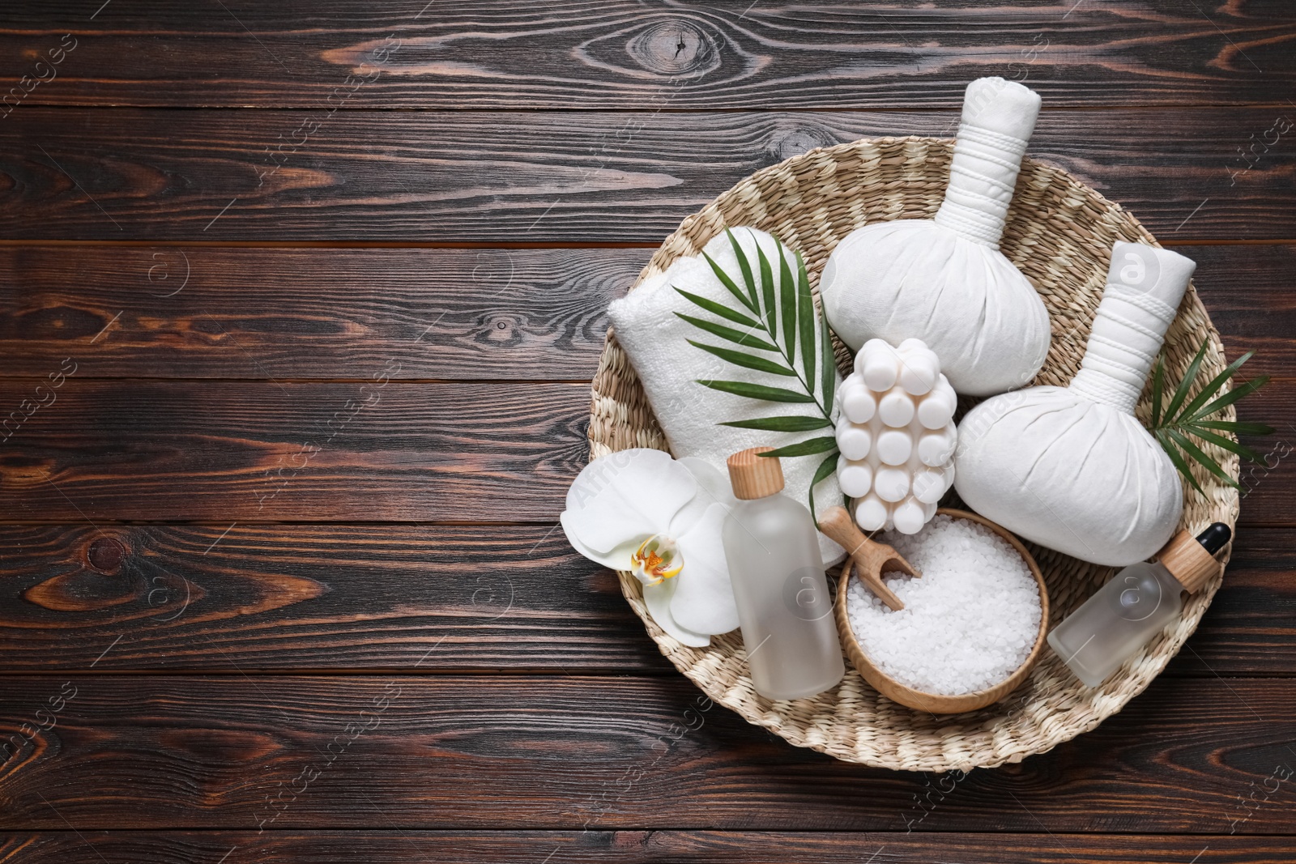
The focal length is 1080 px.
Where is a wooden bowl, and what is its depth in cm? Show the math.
Position in the image: (937, 699)
Opposite edges: (859, 673), (1046, 602)
Apparent size = sqrt((1046 - 859)^2 + (673 - 602)^2) = 200 px
True size: about 11.5 cm
Distance from the camera = focal length * true size / apparent size = 1080 * 11.5 / 200 = 62.1 cm
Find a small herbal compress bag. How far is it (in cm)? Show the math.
Position in the image: (1086, 432)
Opposite edges: (1040, 543), (1161, 250)
Apparent size = sqrt((1161 - 1040)^2 + (543 - 250)^2) = 317 px
True size: about 18.0 cm
Distance from the camera = focal length * true size / apparent size = 1080 * 18.0 / 317 = 61.3 cm
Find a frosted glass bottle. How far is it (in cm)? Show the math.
Position in the image: (779, 585)
Opposite edges: (748, 449), (803, 695)
Apparent size = sqrt((803 - 748)^2 + (695 - 449)^2) = 252 px
True size: about 14.8 cm
Distance from the camera = focal length * true size / apparent size = 1080 * 14.8 / 252 = 63.4 cm
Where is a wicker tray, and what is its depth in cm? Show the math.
Position in the image: (1072, 298)
Opposite edges: (906, 138), (958, 764)
Apparent size = sqrt((958 - 906)^2 + (764 - 138)^2) = 628 px
True size: about 38.9 cm
Distance from the camera = focal length * true size / apparent size = 1080 * 38.9 / 628 = 66.9 cm
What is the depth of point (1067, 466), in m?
0.600
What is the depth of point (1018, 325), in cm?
62.0
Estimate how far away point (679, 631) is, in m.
0.652
